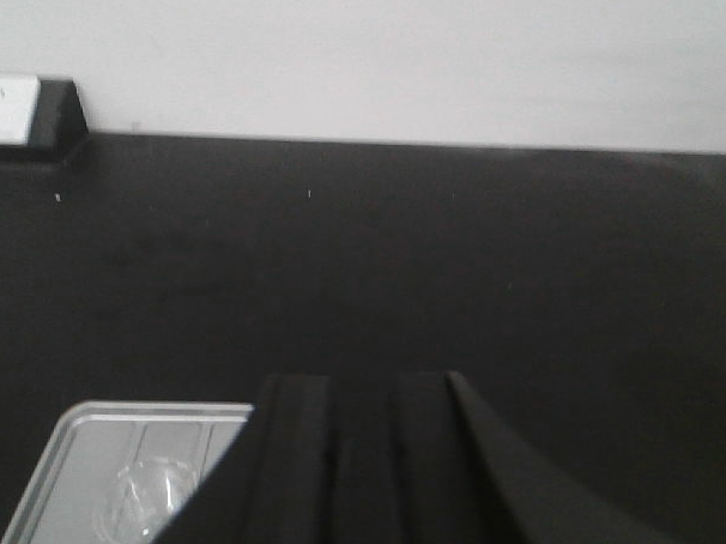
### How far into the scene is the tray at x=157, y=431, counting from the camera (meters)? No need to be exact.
0.40 m.

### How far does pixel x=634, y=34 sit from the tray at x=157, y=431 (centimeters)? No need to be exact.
64 cm.

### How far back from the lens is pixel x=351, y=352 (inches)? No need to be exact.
19 in.

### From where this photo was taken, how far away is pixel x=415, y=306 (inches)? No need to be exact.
21 in.

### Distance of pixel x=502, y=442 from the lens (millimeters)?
101 mm.

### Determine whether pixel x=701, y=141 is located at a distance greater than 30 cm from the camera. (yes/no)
Yes.

